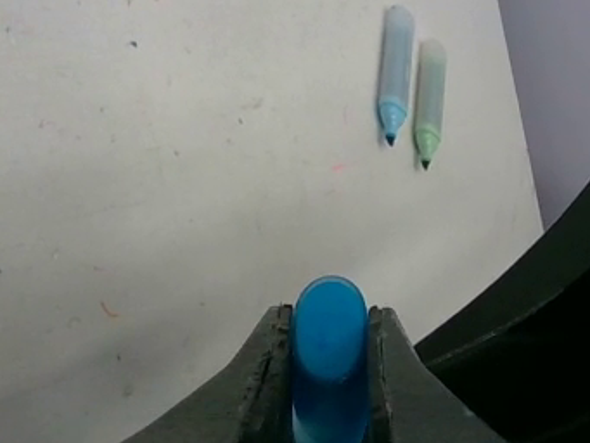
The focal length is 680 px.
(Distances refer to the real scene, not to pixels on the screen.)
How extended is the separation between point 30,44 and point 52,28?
0.012 meters

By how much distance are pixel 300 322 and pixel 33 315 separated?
148 millimetres

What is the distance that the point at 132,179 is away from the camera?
11.07 inches

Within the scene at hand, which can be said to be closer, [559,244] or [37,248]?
[559,244]

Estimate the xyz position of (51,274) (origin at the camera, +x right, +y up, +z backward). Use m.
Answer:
(-0.085, -0.019, -0.250)

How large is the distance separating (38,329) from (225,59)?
15.4 cm

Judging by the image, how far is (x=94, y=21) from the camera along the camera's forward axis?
0.903 ft

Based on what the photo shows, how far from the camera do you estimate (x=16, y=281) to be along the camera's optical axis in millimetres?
240

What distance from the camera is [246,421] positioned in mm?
87

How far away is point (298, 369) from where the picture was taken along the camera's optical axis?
0.121m

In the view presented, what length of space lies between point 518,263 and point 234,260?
0.170m

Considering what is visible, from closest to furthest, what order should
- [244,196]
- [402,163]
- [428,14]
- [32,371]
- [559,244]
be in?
1. [559,244]
2. [32,371]
3. [244,196]
4. [402,163]
5. [428,14]

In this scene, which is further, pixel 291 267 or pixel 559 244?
pixel 291 267

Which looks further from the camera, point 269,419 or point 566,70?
point 566,70

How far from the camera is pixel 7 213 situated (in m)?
0.240

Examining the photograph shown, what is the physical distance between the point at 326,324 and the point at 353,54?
32.1 centimetres

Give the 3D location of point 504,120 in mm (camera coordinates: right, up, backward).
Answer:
(197, 95, -614)

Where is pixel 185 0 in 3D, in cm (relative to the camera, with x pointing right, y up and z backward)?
(-4.9, 10.1, -31.4)

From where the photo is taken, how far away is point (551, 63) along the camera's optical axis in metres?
0.661

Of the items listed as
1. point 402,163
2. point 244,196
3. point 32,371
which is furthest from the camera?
point 402,163

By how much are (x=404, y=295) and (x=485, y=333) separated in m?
0.266

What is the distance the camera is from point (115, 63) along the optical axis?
0.920 ft

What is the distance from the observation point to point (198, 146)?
31.1 cm
